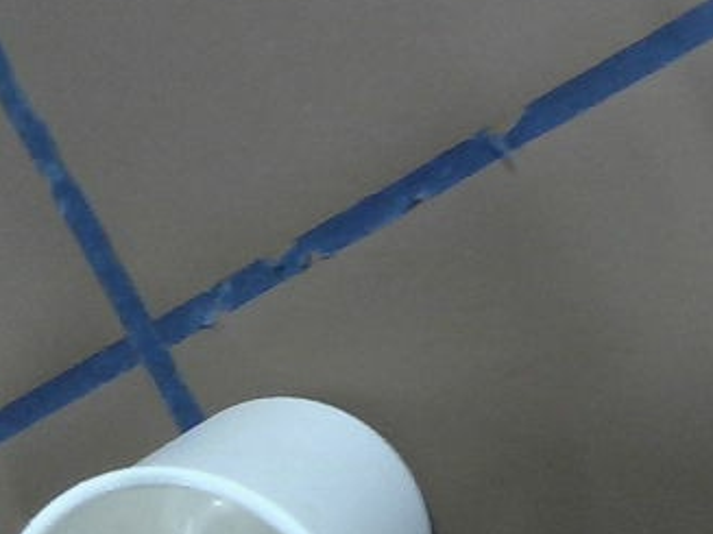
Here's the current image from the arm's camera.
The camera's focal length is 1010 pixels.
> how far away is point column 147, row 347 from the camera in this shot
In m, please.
From where the picture was taken, point column 147, row 347 is about 0.321 metres away.
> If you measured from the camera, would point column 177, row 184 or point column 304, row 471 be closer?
Of point column 177, row 184 and point column 304, row 471, the lower depth value goes to point column 304, row 471.
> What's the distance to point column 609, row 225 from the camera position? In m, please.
Relative to the camera, point column 609, row 225 sits at a depth of 0.279 metres.
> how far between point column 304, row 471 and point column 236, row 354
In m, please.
Point column 304, row 471 and point column 236, row 354 are 0.072 metres apart.
